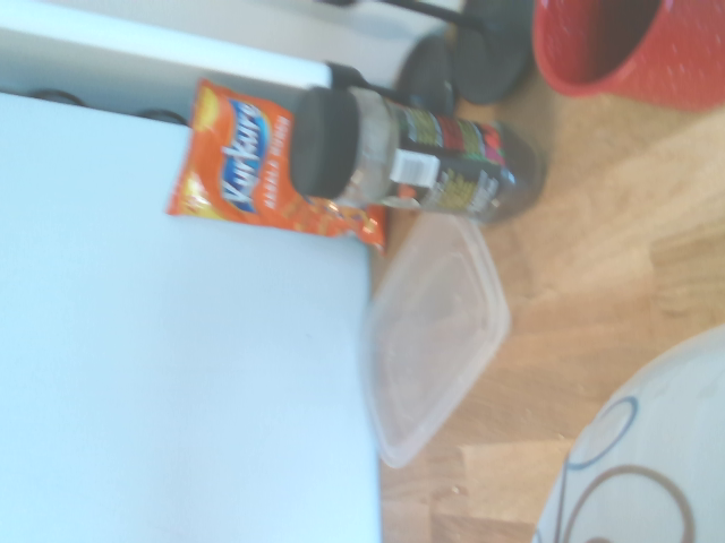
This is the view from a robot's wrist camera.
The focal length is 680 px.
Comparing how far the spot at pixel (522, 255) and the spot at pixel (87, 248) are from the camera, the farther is the spot at pixel (87, 248).
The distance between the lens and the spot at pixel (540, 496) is 17.6 inches.
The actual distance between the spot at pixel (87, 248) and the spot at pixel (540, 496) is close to 17.6 inches.
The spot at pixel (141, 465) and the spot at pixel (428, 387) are 10.0 inches apart.
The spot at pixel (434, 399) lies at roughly 22.4 inches from the camera.
